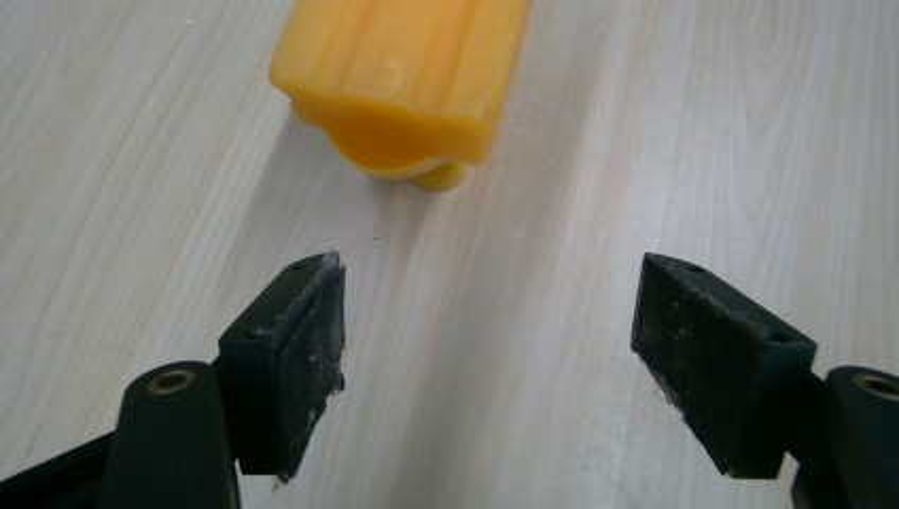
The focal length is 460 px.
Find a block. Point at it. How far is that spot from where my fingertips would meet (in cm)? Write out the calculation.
Where the fingertips would meet: pixel (491, 281), depth ≈ 11.2 cm
Block: pixel (410, 79), depth ≈ 13.3 cm
Ahead = object depth - fingertip depth = 13.3 - 11.2 = 2.1 cm
Right of the fingertips ≈ -2.1 cm
Down from the fingertips ≈ -5.7 cm
Straight-line distance = √(ahead² + right² + down²) = √(2.1² + (-2.1)² + (-5.7)²) = 6.4 cm
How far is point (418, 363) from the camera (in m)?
0.196
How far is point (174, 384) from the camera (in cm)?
6.9
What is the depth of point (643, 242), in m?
0.208
